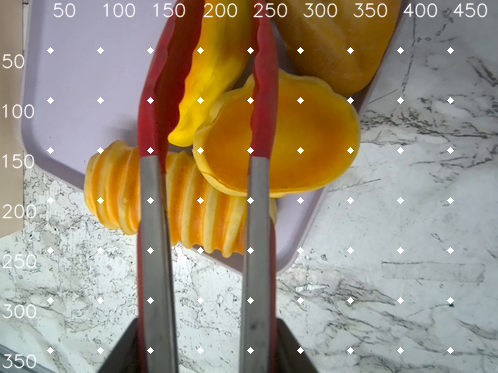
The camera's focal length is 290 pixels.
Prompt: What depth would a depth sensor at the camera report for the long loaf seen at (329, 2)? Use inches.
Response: About 5.6 inches

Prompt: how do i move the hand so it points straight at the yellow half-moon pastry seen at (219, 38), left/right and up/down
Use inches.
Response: Right 0.3 inches, then up 3.1 inches

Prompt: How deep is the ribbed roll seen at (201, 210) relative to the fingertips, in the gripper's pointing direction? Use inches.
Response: About 3.8 inches

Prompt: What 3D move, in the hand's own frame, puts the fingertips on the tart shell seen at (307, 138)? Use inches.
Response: Right 2.2 inches, then up 1.3 inches, then forward 3.3 inches

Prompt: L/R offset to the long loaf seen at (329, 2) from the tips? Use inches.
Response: Right 2.5 inches

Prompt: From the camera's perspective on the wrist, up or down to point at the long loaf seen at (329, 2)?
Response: Up

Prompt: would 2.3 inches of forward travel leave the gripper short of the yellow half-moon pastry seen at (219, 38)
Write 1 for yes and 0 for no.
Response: 1

